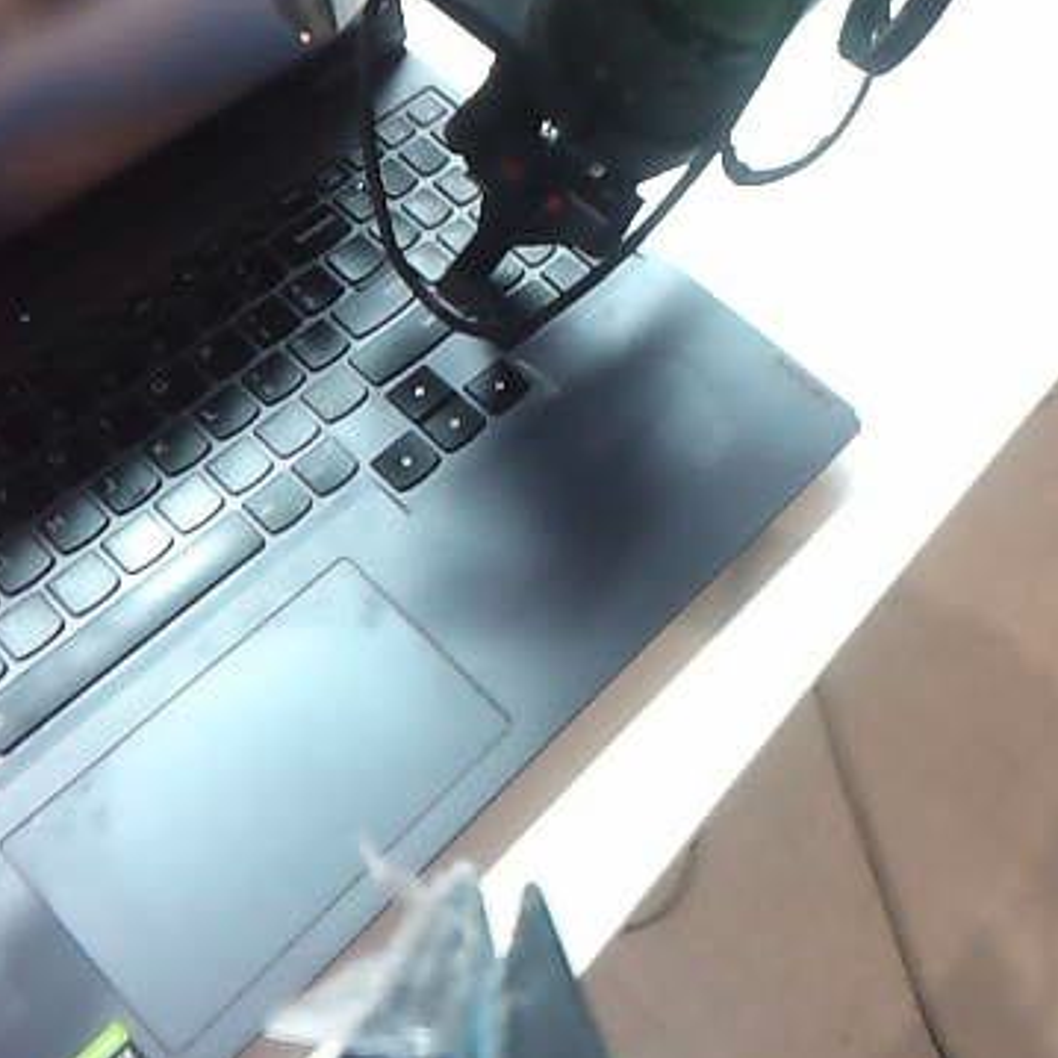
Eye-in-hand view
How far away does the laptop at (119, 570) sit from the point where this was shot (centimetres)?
roughly 40.7 cm
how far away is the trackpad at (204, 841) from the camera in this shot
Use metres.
roughly 0.369 m
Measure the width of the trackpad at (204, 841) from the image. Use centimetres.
roughly 7.4 cm
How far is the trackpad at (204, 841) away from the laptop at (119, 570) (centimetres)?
roughly 8.8 cm
